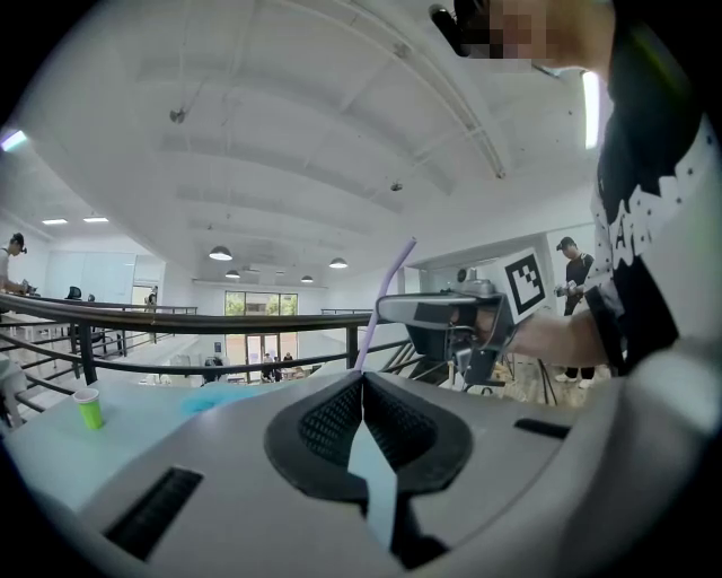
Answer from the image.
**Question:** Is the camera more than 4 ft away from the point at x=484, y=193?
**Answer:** Yes

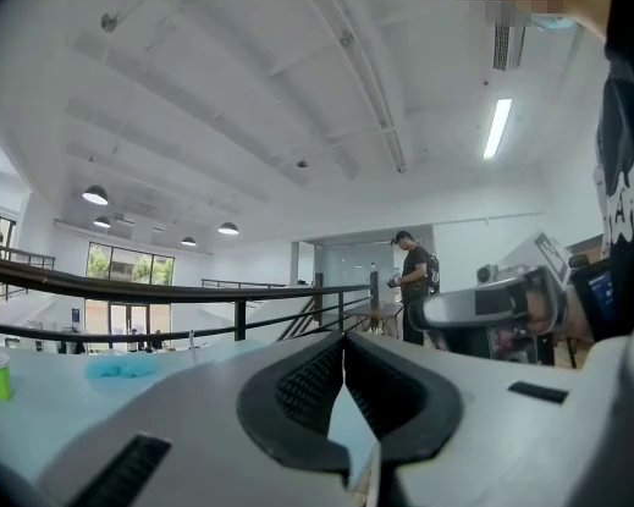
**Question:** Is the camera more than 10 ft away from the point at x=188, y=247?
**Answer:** Yes

